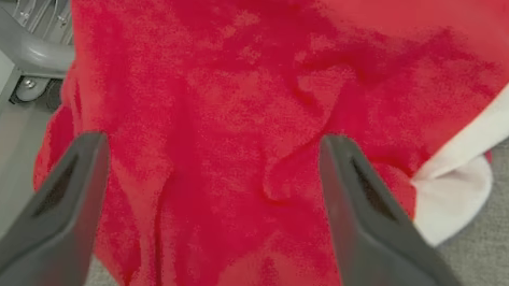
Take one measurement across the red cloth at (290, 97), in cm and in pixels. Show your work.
True size ≈ 12.5 cm
Edge pixels: (76, 50), (454, 134)
Size in pixels = √((454 − 76)² + (134 − 50)²) = 387 px
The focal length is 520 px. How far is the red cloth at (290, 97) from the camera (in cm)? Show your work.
Depth = focal length × true size ÷ size in pixels = 520 × 12.5 ÷ 387 = 16.8 cm
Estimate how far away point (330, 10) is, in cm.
16.4
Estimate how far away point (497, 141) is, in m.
0.165
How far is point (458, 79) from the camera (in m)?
0.170
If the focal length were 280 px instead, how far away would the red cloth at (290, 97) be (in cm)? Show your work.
Depth = focal length × true size ÷ size in pixels = 280 × 12.5 ÷ 387 = 9.0 cm
